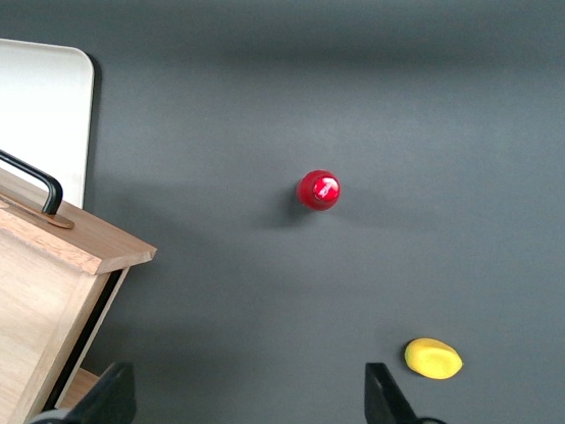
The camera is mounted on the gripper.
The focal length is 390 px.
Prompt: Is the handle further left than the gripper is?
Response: Yes

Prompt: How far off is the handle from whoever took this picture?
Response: 13.8 in

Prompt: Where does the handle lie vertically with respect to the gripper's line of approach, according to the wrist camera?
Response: Up: 2.6 in

